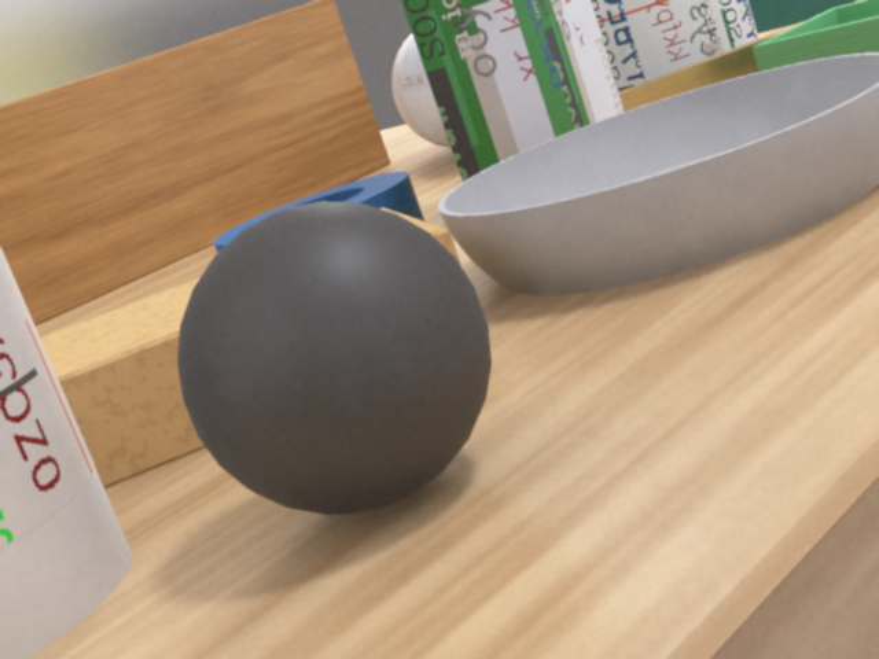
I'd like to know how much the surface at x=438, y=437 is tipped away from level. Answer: 61°
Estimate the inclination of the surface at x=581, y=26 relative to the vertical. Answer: 0°
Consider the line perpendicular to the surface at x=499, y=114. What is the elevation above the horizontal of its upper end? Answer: 0°
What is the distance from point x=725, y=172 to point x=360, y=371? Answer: 0.102 metres
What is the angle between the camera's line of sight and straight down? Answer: 77°
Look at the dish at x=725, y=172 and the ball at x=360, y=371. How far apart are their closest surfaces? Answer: 0.056 metres
